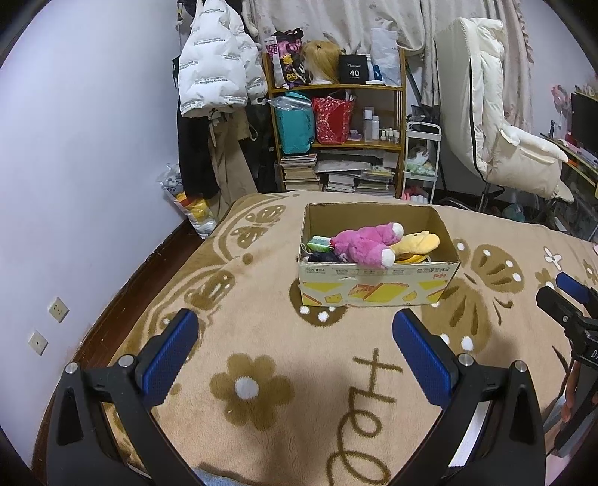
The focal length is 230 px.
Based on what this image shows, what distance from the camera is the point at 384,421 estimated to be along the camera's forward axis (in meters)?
0.217

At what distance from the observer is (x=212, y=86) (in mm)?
712

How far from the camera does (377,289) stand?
1.073ft

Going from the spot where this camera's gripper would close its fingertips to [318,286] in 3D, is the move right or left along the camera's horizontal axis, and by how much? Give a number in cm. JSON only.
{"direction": "right", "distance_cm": 3.4}

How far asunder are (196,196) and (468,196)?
5.895 feet

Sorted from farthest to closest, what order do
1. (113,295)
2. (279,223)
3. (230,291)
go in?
(113,295), (279,223), (230,291)

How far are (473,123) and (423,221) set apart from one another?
619mm

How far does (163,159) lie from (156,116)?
0.257 metres

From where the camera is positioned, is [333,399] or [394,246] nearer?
[333,399]

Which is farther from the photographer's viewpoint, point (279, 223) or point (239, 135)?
point (239, 135)

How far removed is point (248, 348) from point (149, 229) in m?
1.085

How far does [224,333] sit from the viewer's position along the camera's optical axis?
1.148 ft

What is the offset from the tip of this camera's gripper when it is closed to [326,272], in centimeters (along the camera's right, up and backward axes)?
(4.1, -0.3, -17.9)

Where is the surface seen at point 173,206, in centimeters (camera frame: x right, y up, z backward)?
(-73.5, 22.4, -123.2)

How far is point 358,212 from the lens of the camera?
40.5 centimetres

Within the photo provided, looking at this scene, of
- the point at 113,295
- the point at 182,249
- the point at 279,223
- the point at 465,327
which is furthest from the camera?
the point at 182,249

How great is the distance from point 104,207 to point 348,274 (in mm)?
1102

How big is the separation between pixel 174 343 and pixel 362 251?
0.235 m

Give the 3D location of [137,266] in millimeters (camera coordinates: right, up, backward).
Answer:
(-861, -120, -1034)

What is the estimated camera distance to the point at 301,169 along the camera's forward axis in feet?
4.031

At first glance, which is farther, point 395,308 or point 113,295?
point 113,295

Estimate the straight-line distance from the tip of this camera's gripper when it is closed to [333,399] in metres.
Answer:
0.218

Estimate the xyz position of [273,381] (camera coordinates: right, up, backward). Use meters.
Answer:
(-0.032, -0.191, -0.279)

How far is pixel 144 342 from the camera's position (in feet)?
1.105

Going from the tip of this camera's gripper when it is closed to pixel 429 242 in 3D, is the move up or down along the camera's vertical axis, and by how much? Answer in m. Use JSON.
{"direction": "up", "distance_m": 0.038}

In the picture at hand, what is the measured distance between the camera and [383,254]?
0.251 metres

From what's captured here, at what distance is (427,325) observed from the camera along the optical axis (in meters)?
0.320
